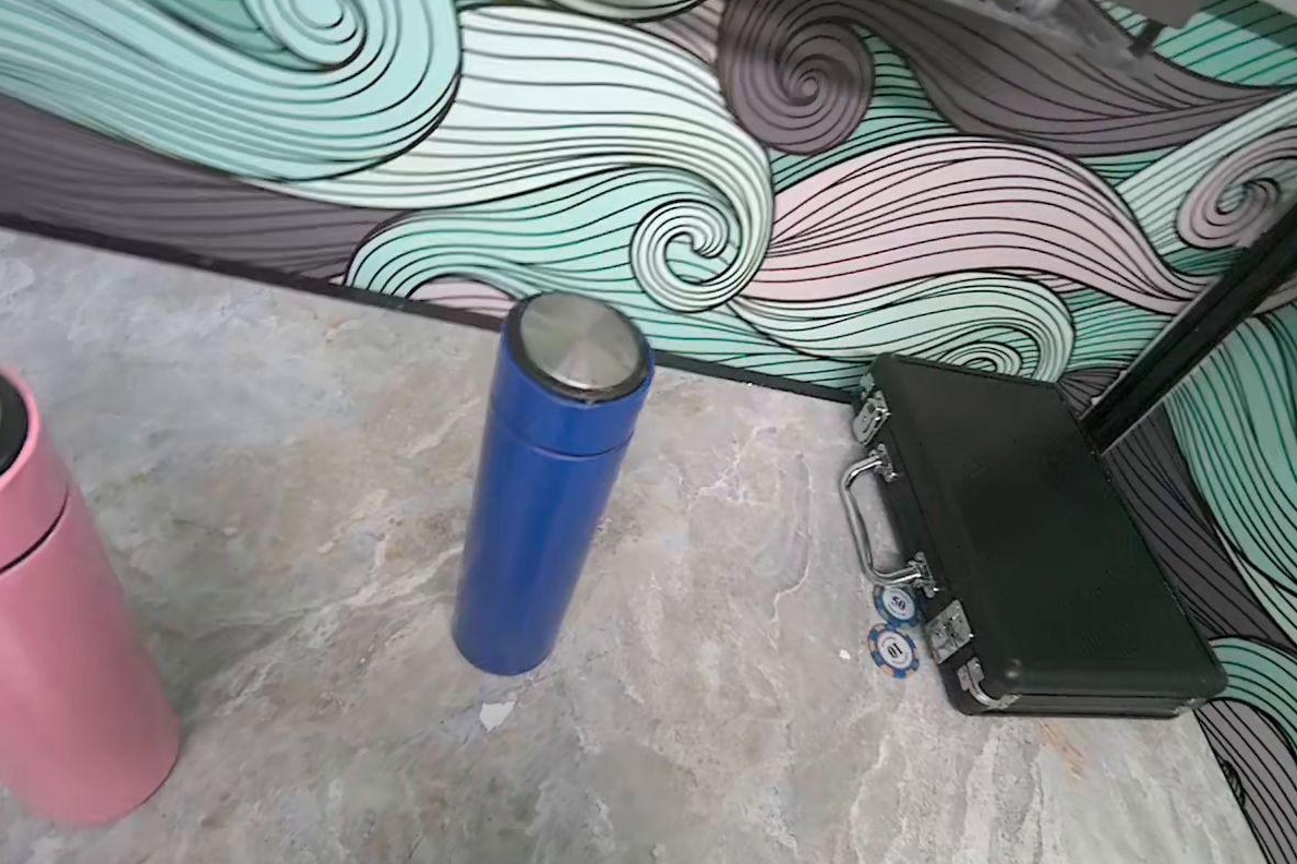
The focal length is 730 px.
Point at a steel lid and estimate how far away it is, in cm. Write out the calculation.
Pixel: (577, 343)
Edge pixels: (513, 314), (643, 379)
Span in pixels = √((643 - 513)² + (379 - 314)²) = 145 px
Actual span ≈ 5.7 cm
Distance = focal length · actual span / span in pixels = 730 · 5.7 / 145 = 28.7 cm
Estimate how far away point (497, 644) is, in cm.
41.4
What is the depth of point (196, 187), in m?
0.556
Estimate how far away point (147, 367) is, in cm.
49.5
